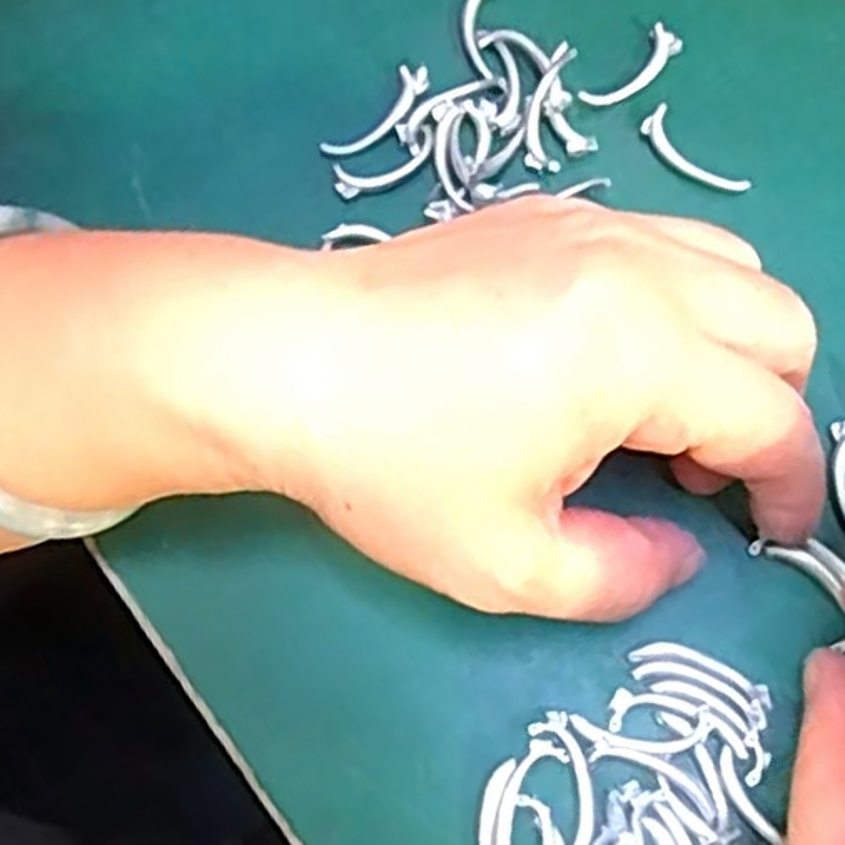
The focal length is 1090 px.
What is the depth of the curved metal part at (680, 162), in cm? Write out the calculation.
Edges: (651, 112), (741, 194)
Real size ≈ 3.0 cm
Size in pixels = √((741 - 651)² + (194 - 112)²) = 122 px
Depth = focal length × real size / size in pixels = 1090 × 3.0 / 122 = 26.8 cm
